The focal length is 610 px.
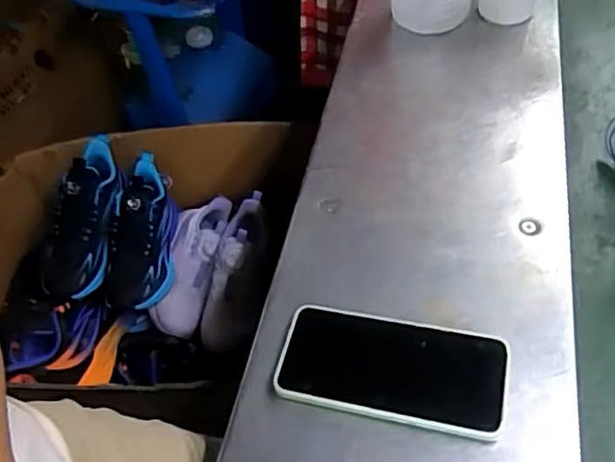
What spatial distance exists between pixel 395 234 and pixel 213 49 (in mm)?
1129

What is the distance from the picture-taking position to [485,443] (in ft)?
1.343

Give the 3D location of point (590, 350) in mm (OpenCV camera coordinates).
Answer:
(210, 89, 453)

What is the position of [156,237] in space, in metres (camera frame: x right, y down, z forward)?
(-0.216, 0.009, 0.869)

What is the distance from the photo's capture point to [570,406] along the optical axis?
1.406 feet

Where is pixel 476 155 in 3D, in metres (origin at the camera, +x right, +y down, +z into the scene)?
(0.161, -0.072, 0.579)

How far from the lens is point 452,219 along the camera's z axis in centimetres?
53.8

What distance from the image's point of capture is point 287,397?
43.8 centimetres

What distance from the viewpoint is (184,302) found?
906mm

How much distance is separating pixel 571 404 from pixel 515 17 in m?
0.465

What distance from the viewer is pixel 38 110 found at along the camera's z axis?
4.693 ft

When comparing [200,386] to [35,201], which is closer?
[200,386]

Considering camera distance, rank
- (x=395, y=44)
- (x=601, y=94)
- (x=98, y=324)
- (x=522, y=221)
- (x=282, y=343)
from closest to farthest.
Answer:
1. (x=282, y=343)
2. (x=522, y=221)
3. (x=601, y=94)
4. (x=395, y=44)
5. (x=98, y=324)

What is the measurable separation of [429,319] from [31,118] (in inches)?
49.81

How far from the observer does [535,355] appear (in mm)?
445

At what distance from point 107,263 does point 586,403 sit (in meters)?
0.650

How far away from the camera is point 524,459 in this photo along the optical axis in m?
0.405

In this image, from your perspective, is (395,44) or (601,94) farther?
(395,44)

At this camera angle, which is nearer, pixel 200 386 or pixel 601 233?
pixel 601 233

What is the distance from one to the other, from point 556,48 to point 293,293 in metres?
0.420

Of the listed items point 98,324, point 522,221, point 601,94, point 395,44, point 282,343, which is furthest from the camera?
point 98,324

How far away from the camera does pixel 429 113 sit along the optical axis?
2.023 feet

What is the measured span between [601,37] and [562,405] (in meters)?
0.473
